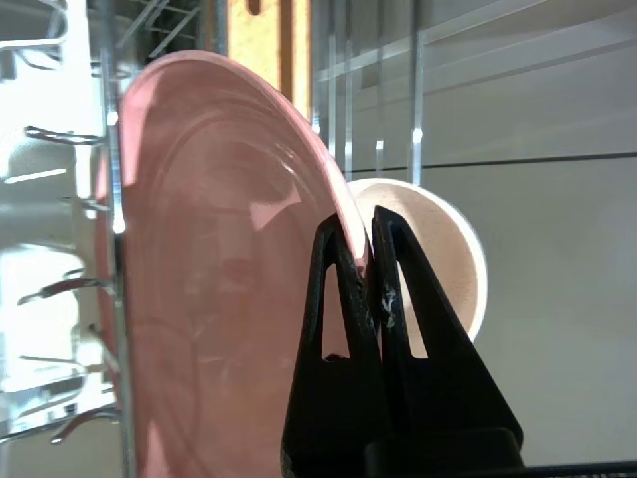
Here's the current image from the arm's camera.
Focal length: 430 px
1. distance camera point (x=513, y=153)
31.7 centimeters or so.
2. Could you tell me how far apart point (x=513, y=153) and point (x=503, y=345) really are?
Estimated: 15.1 centimeters.
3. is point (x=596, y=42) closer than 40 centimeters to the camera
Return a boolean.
true
